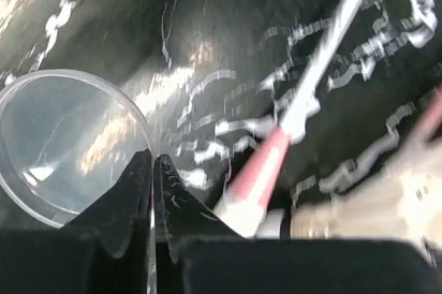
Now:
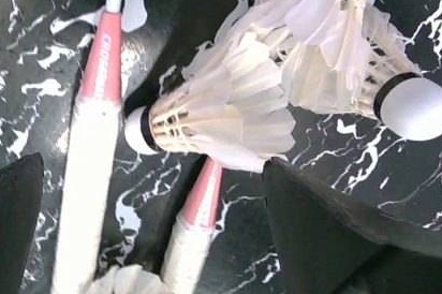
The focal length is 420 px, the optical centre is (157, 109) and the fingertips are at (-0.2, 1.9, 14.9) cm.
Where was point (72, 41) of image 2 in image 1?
[230, 140]
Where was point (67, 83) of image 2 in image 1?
[214, 174]
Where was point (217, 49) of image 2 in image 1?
[375, 186]
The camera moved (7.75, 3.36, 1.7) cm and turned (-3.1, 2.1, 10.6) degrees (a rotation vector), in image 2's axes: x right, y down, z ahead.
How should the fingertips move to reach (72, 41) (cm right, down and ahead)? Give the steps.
Same point in image 1: (230, 140)
Lens distortion: small
With the camera's turn undone = (230, 140) rotated by (3.1, -2.1, -10.6) degrees = (217, 105)
Parallax in x = 217 - 72 = 145 px
Pixels from centre = 217 - 157 = 60 px
Depth = (focal length × move right - pixels from centre × move ahead) / parallax = (420 × 7.75 - 60 × 1.7) / 145 = (3255 - 102) / 145 = 3153 / 145 = 21.7 cm
Right of the camera = (x - centre x) × depth / focal length = (72 - 157) × 21.7 / 420 = -4.4 cm
Down from the camera = (y - centre y) × depth / focal length = (41 - 109) × 21.7 / 420 = -3.5 cm
Offset = (right, down, depth) - fingertips = (-4.4, -3.5, 21.7) - (-0.2, 1.9, 14.9) = (-4.2, -5.4, 6.8) cm
Between the fingers? no
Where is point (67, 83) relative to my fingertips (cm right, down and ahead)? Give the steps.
Same point in image 1: (214, 174)
Lens distortion: small
With the camera's turn undone = (214, 174) rotated by (3.1, -2.1, -10.6) degrees = (207, 141)
Parallax in x = 207 - 67 = 140 px
Pixels from centre = 207 - 157 = 50 px
Depth = (focal length × move right - pixels from centre × move ahead) / parallax = (420 × 7.75 - 50 × 1.7) / 140 = (3255 - 85) / 140 = 3170 / 140 = 22.6 cm
Right of the camera = (x - centre x) × depth / focal length = (67 - 157) × 22.6 / 420 = -4.8 cm
Down from the camera = (y - centre y) × depth / focal length = (83 - 109) × 22.6 / 420 = -1.4 cm
Offset = (right, down, depth) - fingertips = (-4.8, -1.4, 22.6) - (-0.2, 1.9, 14.9) = (-4.6, -3.3, 7.7) cm
Between the fingers? no
